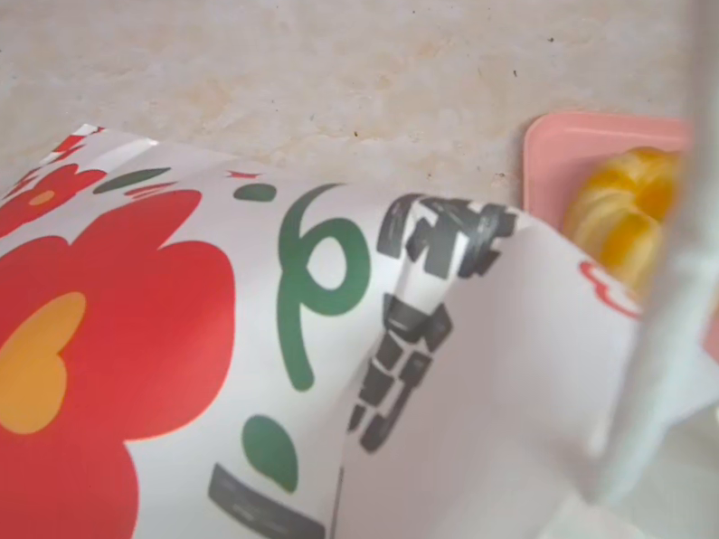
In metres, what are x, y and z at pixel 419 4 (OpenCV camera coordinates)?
(0.047, -0.202, 0.492)

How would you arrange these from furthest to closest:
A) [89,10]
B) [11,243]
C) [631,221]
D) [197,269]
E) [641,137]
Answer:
1. [89,10]
2. [641,137]
3. [631,221]
4. [11,243]
5. [197,269]

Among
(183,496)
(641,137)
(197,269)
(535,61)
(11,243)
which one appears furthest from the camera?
(535,61)

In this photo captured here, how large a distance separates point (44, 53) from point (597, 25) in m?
0.433

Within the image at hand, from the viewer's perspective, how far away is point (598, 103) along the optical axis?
429 millimetres

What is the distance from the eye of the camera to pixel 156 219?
152 mm

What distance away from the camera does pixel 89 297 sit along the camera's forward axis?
0.140 meters

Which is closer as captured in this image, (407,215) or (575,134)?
(407,215)

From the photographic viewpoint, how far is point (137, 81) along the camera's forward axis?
444 mm

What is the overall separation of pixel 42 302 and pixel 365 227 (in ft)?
0.263

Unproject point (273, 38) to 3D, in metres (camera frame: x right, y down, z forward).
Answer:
(-0.069, -0.171, 0.471)

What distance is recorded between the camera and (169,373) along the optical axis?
12.4 centimetres

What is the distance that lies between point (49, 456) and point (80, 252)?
51 millimetres

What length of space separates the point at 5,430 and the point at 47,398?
0.033ft

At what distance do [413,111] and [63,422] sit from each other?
34.5 centimetres

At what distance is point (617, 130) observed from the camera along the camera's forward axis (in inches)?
16.08

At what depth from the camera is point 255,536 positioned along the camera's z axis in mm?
110

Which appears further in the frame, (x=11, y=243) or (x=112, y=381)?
(x=11, y=243)

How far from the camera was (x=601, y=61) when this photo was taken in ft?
1.483

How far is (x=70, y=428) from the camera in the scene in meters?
0.122

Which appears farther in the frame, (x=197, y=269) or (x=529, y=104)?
(x=529, y=104)

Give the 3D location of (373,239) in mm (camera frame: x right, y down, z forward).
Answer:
(3, -6, 130)

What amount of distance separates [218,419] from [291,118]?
329 mm
